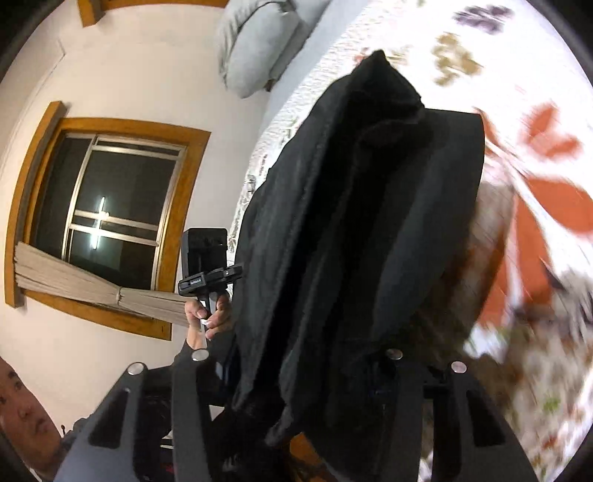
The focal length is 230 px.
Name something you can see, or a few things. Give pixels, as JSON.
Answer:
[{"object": "grey pillow", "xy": [256, 41]}, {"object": "pants", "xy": [371, 223]}, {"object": "quilt", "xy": [537, 185]}, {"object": "window", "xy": [111, 200]}]

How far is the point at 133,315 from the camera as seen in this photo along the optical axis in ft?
4.657

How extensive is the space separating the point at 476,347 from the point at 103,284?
1.836 meters

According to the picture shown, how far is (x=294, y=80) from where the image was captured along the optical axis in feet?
2.304

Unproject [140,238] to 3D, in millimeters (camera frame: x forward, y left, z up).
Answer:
(1487, 1220, 104)

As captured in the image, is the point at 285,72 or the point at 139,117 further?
the point at 139,117

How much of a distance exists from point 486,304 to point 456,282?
1.06 inches

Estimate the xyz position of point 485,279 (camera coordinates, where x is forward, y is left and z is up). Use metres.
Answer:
(0.097, -0.111, -0.016)

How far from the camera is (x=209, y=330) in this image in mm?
356

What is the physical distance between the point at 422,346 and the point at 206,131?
197.5 cm

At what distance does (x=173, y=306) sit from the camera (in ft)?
4.522

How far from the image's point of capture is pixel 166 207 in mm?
1532

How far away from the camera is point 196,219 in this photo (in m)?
1.597

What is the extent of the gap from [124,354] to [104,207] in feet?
4.075

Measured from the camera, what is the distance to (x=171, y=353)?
154.5cm

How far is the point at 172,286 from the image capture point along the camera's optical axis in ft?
5.109

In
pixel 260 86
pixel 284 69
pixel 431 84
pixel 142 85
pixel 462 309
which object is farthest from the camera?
pixel 142 85

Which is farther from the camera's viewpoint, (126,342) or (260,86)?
(126,342)
